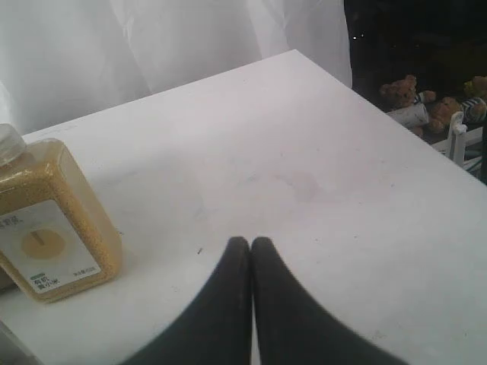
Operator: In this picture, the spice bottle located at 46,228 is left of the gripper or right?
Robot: Left.
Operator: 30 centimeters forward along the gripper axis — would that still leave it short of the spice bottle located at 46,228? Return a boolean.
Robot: False
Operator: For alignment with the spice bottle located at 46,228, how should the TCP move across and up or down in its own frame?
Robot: Left 15.6 centimeters, then down 7.7 centimeters.
